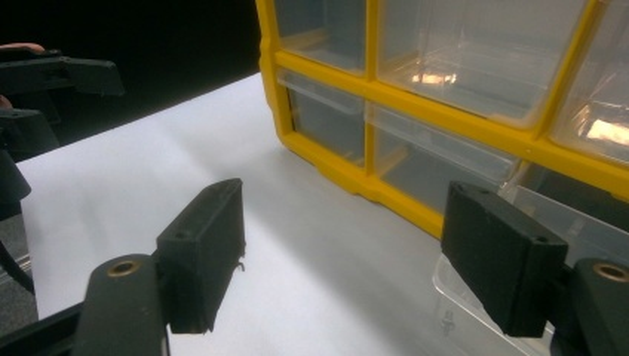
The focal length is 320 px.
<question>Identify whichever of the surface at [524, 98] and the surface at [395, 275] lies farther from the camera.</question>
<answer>surface at [395, 275]</answer>
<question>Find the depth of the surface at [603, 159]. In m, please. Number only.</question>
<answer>0.156</answer>
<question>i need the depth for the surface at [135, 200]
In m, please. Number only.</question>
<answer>0.344</answer>
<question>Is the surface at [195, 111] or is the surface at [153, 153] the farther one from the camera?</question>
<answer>surface at [195, 111]</answer>
